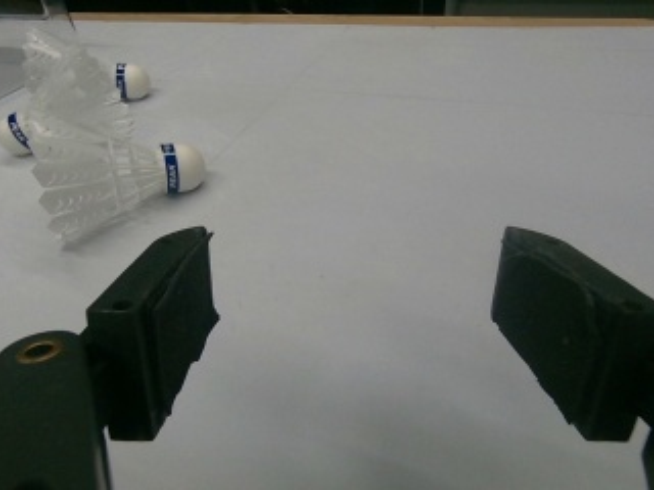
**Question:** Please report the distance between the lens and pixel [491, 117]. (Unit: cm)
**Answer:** Close to 28.0 cm.

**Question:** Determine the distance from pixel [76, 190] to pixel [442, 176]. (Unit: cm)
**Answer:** Looks like 17.7 cm.

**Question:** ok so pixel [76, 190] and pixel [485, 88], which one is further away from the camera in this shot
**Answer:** Probably pixel [485, 88].

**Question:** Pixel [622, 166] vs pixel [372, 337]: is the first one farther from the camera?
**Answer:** Yes.

